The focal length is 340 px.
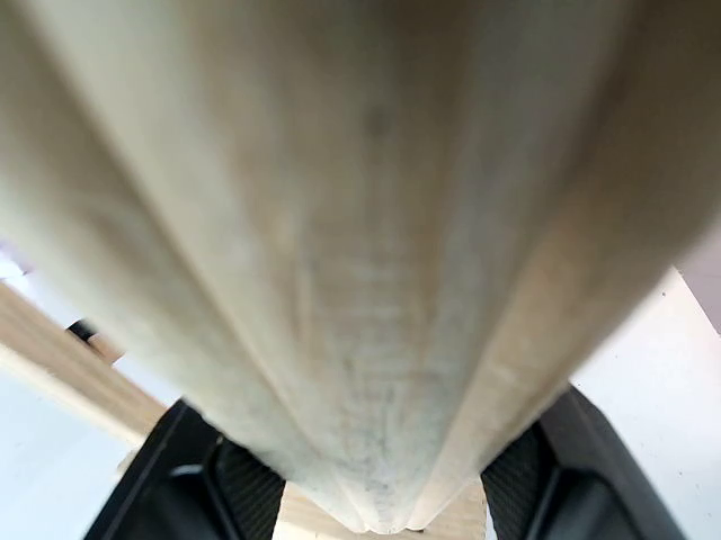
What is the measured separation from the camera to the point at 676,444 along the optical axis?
0.238 metres

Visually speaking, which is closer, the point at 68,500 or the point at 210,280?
the point at 210,280

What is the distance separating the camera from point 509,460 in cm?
6.1

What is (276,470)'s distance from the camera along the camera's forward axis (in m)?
0.069

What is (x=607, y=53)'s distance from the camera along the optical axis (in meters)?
0.035

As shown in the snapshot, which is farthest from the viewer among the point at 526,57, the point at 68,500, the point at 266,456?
the point at 68,500

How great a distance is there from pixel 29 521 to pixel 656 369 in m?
0.488

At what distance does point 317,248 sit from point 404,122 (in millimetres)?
17

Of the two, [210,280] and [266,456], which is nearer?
[210,280]

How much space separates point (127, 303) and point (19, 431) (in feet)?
1.227

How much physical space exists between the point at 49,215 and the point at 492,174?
0.053 metres

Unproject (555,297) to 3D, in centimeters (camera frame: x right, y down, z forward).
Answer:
(2.4, 0.1, 4.6)

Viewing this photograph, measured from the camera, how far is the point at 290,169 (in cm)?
3.8

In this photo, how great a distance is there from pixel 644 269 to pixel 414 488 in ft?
0.186

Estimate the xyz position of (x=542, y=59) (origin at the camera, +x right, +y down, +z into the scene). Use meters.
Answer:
(0.017, -0.023, 0.034)

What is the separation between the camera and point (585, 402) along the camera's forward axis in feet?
0.196

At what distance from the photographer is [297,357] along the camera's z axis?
0.165 ft

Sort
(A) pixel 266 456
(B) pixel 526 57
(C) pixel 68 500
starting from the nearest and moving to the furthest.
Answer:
(B) pixel 526 57, (A) pixel 266 456, (C) pixel 68 500

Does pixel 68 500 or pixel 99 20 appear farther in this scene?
pixel 68 500

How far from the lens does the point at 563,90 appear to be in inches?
1.40

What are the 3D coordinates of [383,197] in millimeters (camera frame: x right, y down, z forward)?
(1, -11, 39)

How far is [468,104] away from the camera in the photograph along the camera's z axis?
0.035m
